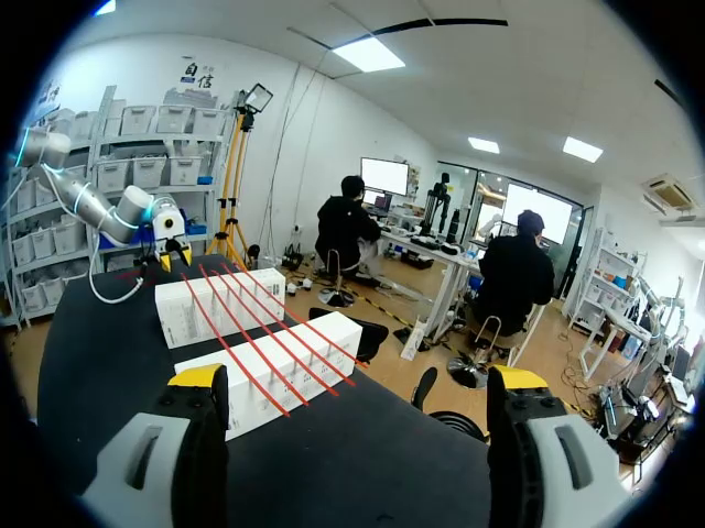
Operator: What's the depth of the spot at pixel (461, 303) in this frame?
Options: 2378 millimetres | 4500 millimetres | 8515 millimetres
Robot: 2378 millimetres
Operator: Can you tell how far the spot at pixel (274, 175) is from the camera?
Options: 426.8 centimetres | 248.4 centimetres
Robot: 248.4 centimetres
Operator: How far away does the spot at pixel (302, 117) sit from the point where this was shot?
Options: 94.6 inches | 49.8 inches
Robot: 94.6 inches
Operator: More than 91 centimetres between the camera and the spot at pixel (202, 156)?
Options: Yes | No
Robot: Yes
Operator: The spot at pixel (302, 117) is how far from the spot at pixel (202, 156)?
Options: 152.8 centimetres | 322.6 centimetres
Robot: 152.8 centimetres
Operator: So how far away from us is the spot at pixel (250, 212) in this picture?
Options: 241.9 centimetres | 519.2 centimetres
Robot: 241.9 centimetres
